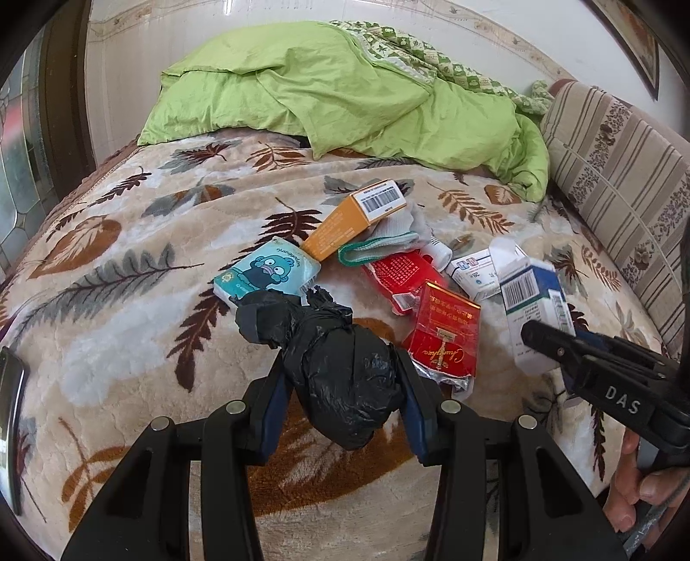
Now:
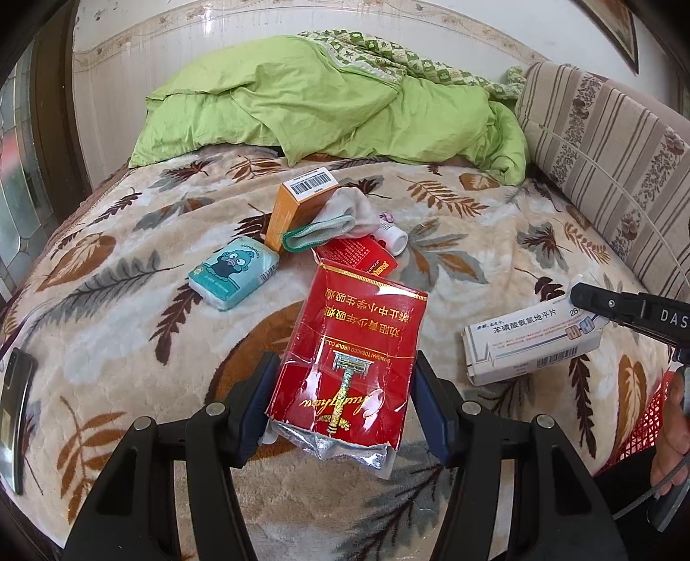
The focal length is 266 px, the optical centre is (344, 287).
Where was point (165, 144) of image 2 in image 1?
[179, 123]
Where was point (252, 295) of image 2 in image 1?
hidden
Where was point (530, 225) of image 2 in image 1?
[553, 247]
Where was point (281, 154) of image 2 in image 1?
[306, 145]
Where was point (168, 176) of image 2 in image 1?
[181, 157]
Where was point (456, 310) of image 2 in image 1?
[497, 336]
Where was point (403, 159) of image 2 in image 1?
[429, 164]
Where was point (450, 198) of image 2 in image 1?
[480, 212]
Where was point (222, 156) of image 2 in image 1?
[241, 141]
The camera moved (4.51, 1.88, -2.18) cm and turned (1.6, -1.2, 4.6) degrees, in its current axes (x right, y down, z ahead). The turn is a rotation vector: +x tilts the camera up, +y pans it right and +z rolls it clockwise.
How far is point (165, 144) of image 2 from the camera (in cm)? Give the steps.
Same point in image 1: (179, 123)
Lens distortion: too large to triangulate
Depth ≈ 46.6 cm
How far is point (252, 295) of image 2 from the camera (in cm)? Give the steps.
Same point in image 1: hidden, so can't triangulate
Depth ≈ 22.3 cm
